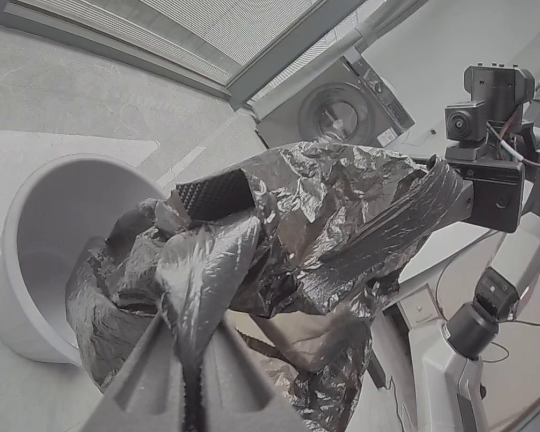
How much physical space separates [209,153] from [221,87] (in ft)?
2.24

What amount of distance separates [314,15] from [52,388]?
5.874ft

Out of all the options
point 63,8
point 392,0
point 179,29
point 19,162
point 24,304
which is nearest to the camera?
point 24,304

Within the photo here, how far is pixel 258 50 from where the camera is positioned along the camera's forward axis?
141.9cm

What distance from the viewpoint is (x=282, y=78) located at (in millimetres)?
1672

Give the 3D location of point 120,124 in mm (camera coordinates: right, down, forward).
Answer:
(-414, -252, 669)

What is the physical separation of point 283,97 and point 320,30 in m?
0.49

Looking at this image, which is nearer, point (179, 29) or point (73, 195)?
point (73, 195)

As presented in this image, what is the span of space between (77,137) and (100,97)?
20.5 cm

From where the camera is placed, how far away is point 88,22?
0.62 metres

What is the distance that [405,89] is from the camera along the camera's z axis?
1.66 metres

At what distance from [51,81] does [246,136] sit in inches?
44.98

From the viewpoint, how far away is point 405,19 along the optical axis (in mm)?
1475

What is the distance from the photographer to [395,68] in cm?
160.8

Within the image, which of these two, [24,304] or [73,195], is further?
[73,195]

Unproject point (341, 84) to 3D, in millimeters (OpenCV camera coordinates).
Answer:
(439, -725, 1499)

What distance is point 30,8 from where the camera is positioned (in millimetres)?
434

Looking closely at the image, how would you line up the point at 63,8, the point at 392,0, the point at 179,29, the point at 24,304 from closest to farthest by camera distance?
the point at 24,304, the point at 63,8, the point at 179,29, the point at 392,0

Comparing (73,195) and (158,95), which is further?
(158,95)

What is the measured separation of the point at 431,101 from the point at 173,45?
164.9cm

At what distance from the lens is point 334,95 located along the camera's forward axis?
152.6 centimetres

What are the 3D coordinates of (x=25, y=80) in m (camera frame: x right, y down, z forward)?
(-0.553, -0.300, 0.418)

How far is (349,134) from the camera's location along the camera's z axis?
1569 millimetres
